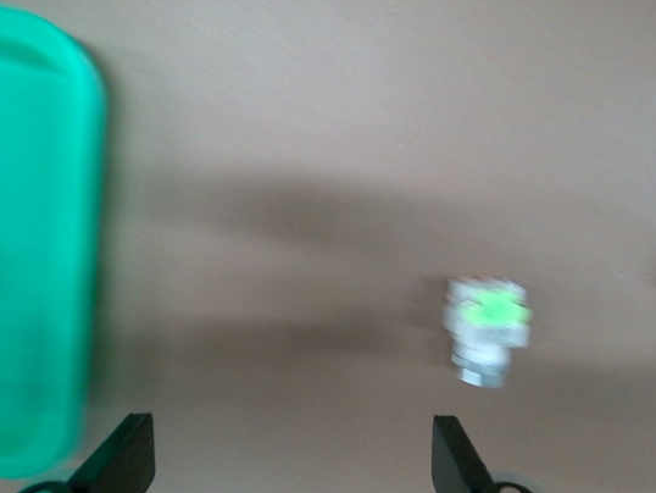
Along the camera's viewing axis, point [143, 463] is 142 mm out.
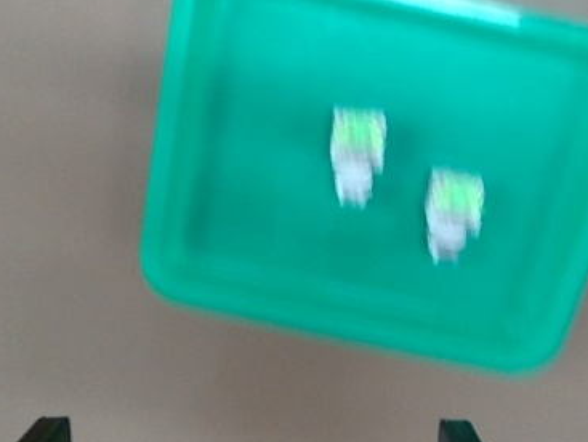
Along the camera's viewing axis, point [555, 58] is 435 mm out.
